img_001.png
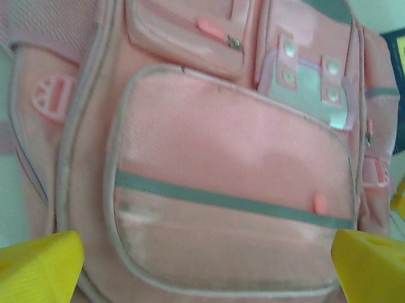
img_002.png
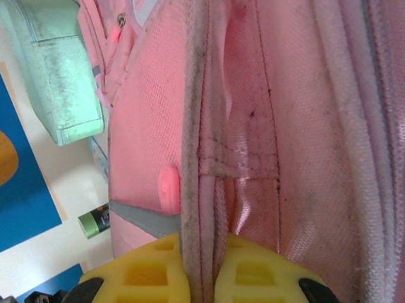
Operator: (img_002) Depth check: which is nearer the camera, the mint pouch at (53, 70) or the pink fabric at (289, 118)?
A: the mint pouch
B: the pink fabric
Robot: B
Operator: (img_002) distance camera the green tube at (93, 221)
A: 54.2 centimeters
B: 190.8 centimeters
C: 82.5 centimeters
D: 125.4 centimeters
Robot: A
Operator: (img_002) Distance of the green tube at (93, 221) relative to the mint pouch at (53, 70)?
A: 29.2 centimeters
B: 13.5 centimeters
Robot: A
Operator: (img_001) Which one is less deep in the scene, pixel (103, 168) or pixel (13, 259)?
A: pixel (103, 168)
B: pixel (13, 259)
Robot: B
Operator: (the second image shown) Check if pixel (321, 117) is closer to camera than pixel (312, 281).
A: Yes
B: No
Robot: B
